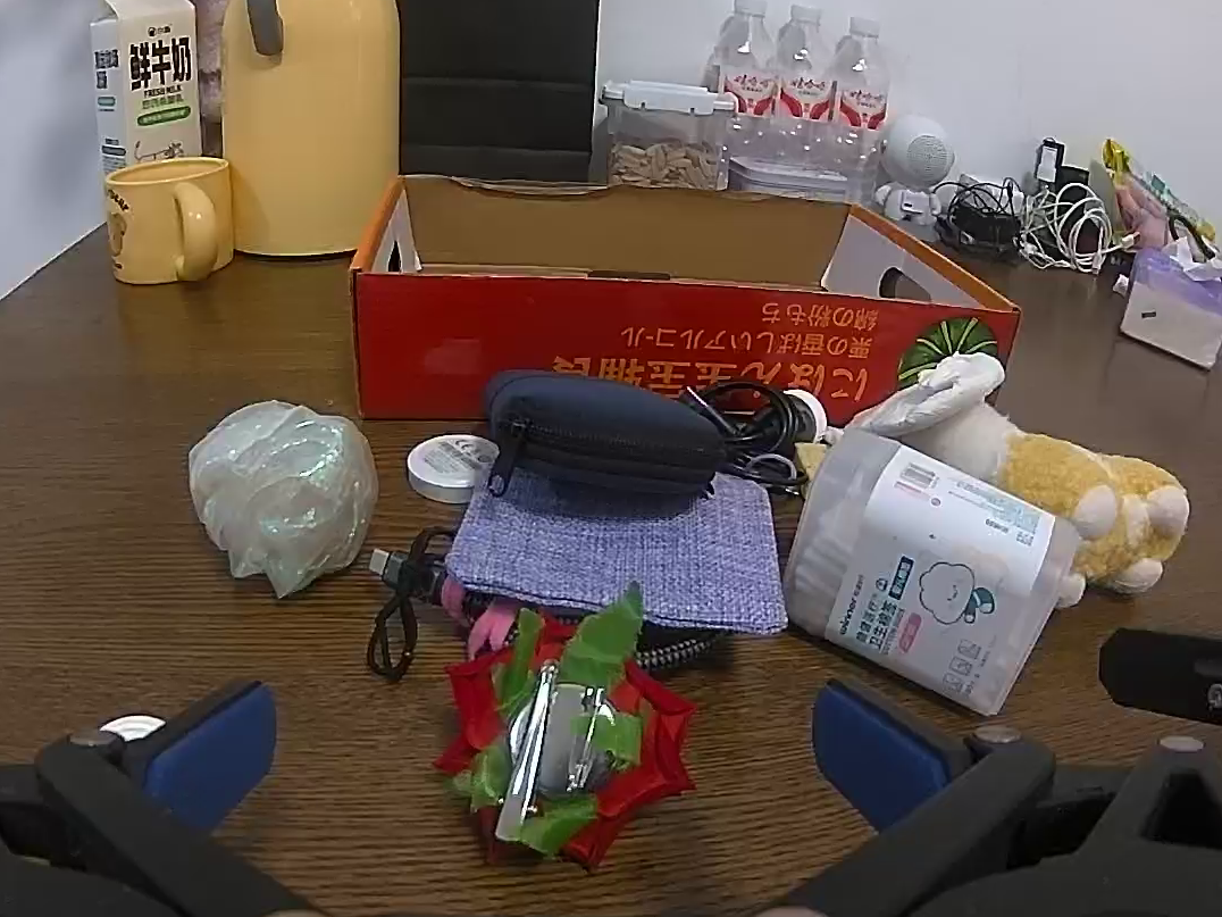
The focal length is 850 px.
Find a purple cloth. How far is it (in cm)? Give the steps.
Location: (549, 544)
Edges: (458, 530), (777, 557)
Size in pixels = √((777 - 458)² + (557 - 530)²) = 320 px
True size ≈ 9.9 cm
Distance from the camera = focal length × true size / size in pixels = 850 × 9.9 / 320 = 26.3 cm
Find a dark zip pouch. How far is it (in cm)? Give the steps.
Location: (567, 427)
Edges: (490, 432), (721, 433)
Size in pixels = √((721 - 490)² + (433 - 432)²) = 231 px
True size ≈ 6.9 cm
Distance from the camera = focal length × true size / size in pixels = 850 × 6.9 / 231 = 25.4 cm
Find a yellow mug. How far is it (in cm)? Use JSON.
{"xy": [169, 207], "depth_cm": 52.0}
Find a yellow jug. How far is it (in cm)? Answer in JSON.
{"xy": [309, 22], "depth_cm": 51.6}
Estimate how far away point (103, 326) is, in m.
0.481
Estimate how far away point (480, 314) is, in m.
0.358
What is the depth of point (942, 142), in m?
0.774
